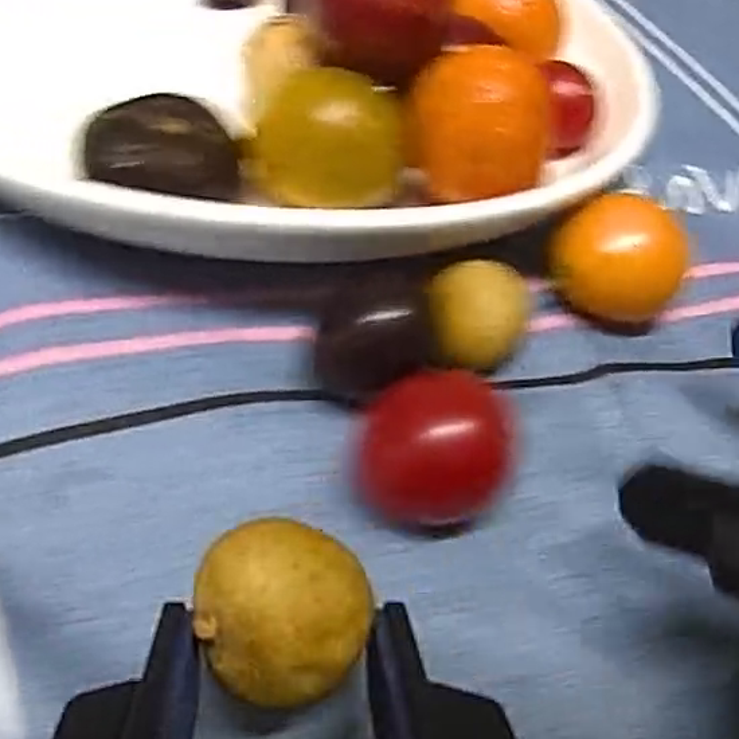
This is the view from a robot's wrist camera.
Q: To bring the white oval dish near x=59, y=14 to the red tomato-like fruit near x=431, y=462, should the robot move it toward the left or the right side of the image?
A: right
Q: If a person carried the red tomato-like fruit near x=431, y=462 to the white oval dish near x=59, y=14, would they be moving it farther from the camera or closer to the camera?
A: farther
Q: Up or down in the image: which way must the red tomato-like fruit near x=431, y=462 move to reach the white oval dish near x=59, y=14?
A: up
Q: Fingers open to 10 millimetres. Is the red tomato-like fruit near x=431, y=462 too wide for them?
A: yes
